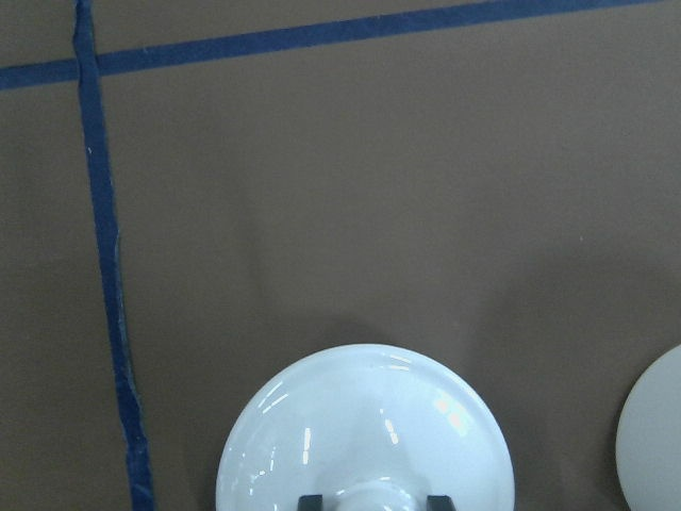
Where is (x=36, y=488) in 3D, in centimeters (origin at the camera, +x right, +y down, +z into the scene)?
(-12.4, 9.4, 20.1)

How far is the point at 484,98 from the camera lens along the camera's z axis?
215 millimetres

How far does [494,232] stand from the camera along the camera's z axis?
0.212 metres

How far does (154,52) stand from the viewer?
21.2 centimetres

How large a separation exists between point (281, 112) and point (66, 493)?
0.596 ft

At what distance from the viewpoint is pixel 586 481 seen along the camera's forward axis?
211 mm

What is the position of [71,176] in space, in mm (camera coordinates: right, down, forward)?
(-112, -34, 206)

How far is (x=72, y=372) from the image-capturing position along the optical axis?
204mm

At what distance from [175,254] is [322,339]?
71mm

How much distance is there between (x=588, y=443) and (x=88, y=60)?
270 mm

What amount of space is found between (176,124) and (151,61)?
0.030m

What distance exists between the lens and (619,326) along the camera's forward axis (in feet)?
0.696

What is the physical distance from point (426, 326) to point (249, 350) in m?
0.074

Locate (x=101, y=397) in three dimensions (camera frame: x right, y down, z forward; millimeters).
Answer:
(-99, 58, 205)

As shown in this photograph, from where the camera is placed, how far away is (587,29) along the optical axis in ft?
0.719

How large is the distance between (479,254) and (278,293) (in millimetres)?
87

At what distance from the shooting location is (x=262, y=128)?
21.0cm

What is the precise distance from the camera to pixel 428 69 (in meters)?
0.215
